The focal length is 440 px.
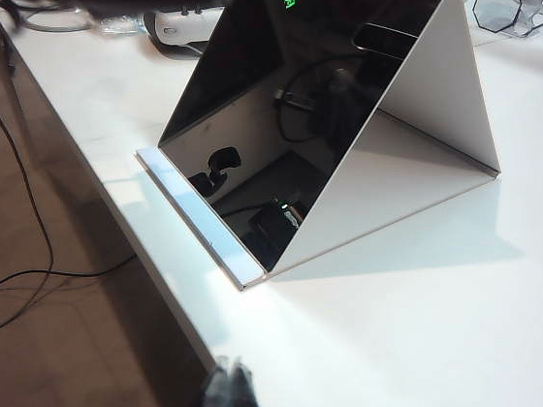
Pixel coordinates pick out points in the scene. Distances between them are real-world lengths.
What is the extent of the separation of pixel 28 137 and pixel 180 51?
4.232 ft

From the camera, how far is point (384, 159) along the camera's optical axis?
423 millimetres

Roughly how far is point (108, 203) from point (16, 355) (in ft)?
2.709

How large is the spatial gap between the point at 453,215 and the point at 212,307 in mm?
205

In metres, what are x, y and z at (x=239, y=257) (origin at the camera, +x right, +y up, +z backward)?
(-0.023, -0.038, -0.307)

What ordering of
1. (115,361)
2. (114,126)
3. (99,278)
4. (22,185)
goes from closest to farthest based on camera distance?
(114,126), (115,361), (99,278), (22,185)

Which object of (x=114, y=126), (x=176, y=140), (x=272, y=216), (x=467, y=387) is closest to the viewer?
(x=467, y=387)

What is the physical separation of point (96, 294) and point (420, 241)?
38.85 inches

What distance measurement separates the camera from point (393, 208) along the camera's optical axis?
0.361 meters

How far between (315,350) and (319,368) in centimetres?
1.2

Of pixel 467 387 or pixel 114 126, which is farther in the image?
pixel 114 126

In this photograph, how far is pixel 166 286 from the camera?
0.284m

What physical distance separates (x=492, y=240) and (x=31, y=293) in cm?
113.1

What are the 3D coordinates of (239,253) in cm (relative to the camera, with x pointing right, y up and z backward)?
(-2.2, -3.5, -30.9)

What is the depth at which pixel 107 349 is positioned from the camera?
994 mm

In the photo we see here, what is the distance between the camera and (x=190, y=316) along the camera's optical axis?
0.881 ft

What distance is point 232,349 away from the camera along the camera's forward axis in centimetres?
25.2

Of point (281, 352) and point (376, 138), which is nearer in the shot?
point (281, 352)

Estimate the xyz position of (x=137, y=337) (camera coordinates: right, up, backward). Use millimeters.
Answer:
(-310, -310, -1016)

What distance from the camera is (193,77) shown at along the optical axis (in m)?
0.388

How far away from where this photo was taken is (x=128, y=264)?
120.2 cm

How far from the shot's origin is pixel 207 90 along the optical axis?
0.378 metres

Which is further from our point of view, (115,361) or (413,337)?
(115,361)
